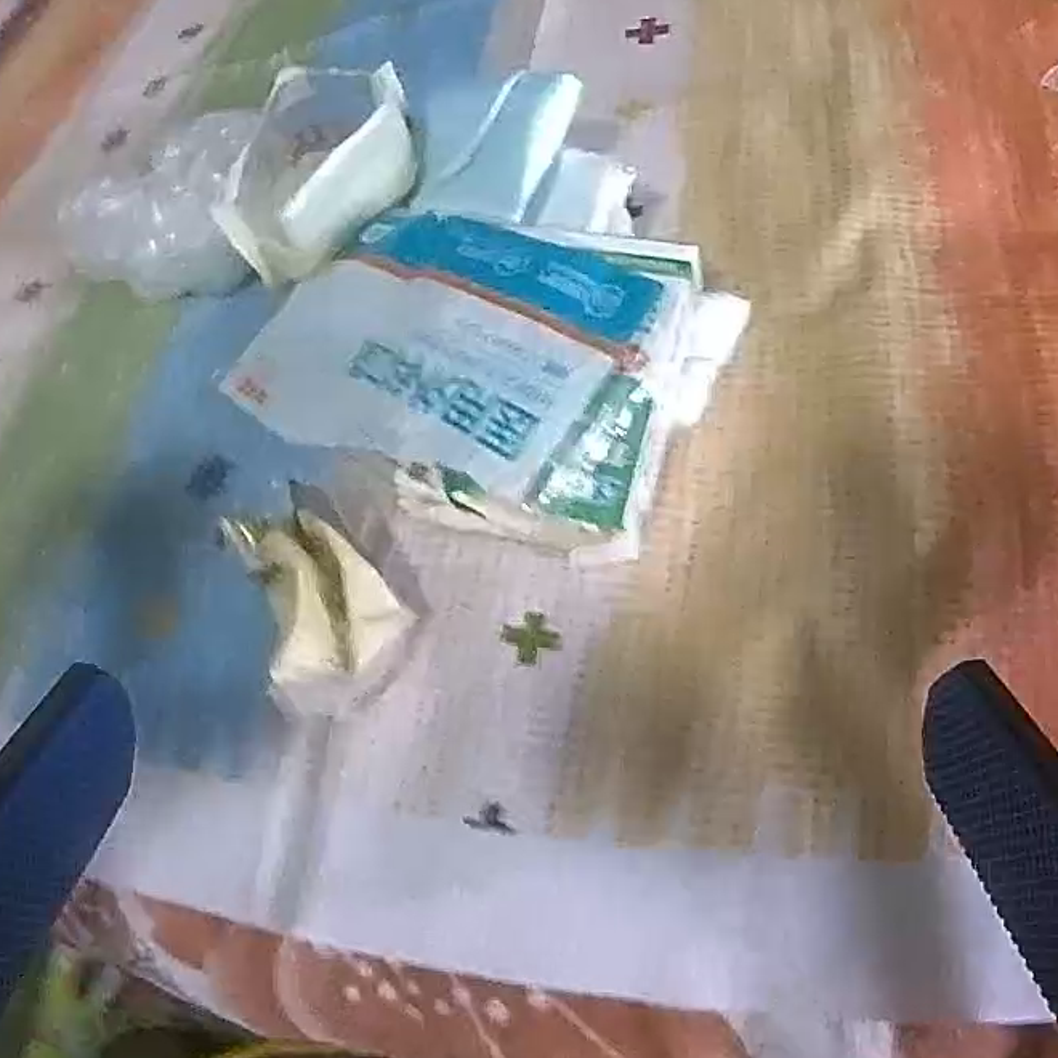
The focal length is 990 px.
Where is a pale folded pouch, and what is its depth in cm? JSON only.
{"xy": [323, 167], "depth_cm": 35.8}
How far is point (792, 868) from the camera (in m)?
0.214
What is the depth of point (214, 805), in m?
0.278
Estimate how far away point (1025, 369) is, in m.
0.272
